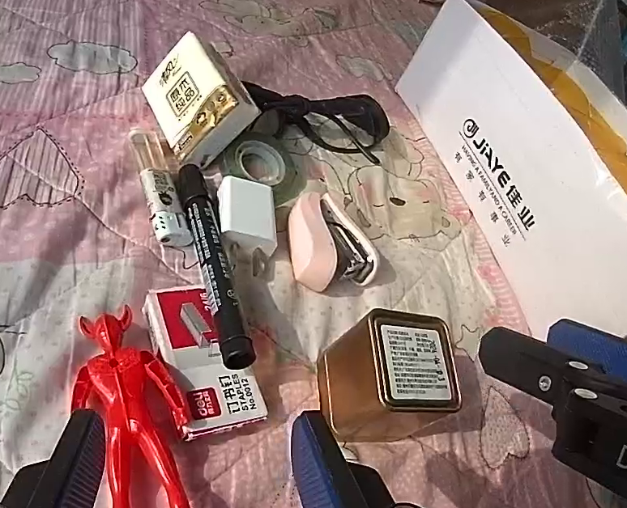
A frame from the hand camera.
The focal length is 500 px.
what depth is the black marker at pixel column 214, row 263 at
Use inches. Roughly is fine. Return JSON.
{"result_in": 9}
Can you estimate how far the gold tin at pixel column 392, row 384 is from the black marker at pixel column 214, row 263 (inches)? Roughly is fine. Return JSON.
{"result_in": 4}
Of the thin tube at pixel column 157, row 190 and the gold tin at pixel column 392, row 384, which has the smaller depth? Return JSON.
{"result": "gold tin"}
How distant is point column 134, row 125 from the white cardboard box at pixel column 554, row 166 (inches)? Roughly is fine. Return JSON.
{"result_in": 11}
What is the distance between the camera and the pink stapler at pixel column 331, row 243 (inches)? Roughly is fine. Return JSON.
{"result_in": 11}
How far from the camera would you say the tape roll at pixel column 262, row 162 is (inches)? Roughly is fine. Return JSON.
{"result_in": 12}
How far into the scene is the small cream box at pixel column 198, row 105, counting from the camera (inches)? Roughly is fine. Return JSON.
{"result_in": 11}
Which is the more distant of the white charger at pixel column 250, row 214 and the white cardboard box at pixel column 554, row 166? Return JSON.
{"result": "white cardboard box"}
